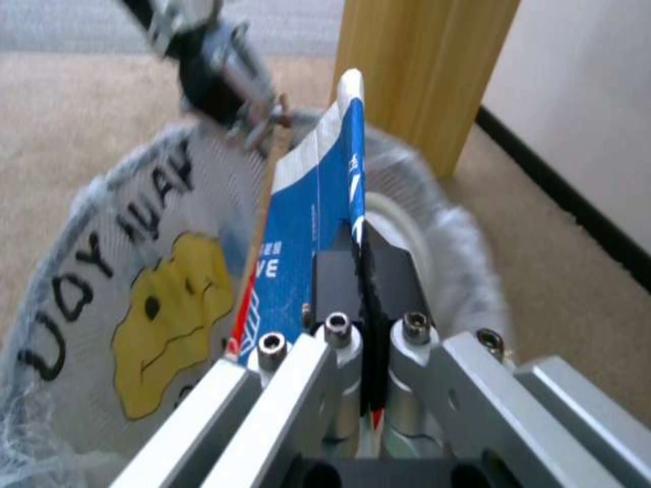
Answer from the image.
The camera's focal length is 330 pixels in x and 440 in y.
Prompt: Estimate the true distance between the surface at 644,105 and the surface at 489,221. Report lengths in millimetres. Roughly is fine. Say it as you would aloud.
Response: Three hundred sixty-eight millimetres.

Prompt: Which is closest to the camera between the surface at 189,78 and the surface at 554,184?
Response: The surface at 189,78.

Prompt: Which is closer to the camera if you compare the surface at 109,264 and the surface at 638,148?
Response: The surface at 109,264.

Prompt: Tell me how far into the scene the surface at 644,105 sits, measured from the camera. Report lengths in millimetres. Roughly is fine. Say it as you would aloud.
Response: Six hundred ninety-six millimetres.

